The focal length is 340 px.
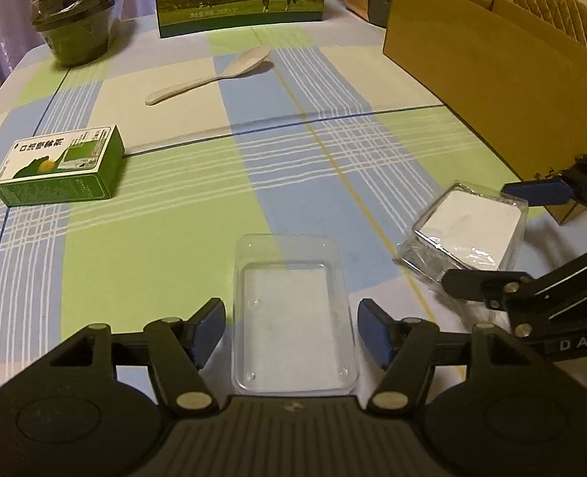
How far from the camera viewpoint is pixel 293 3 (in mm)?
442

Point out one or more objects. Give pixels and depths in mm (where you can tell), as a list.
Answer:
- clear plastic tray (293,313)
- green medicine carton (61,167): 204 mm
- dark wrapped bowl (75,28): 307 mm
- pale plastic spoon (214,75): 342 mm
- checked tablecloth (165,226): 216 mm

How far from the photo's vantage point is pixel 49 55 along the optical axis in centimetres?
40.2

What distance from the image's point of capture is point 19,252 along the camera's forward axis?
0.191 metres

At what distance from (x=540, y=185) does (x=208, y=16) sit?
1.586 ft

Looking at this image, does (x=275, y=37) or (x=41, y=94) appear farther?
(x=275, y=37)

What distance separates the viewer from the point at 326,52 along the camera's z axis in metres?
0.400

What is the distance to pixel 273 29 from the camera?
17.41 inches

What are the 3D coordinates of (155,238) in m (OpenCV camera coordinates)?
(-0.092, 0.000, 0.210)

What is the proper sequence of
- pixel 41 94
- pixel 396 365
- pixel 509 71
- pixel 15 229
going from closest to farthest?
1. pixel 396 365
2. pixel 15 229
3. pixel 509 71
4. pixel 41 94

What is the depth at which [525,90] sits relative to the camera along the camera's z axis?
22.7cm

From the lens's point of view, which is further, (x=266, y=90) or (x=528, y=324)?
(x=266, y=90)

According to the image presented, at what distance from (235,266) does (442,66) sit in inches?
12.44

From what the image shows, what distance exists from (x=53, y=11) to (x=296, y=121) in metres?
0.361

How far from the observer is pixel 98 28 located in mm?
338

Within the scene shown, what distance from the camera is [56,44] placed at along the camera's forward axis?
12.54 inches

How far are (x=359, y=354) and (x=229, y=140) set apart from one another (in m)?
0.200

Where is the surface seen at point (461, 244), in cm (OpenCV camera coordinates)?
(9.8, 0.4, 17.8)
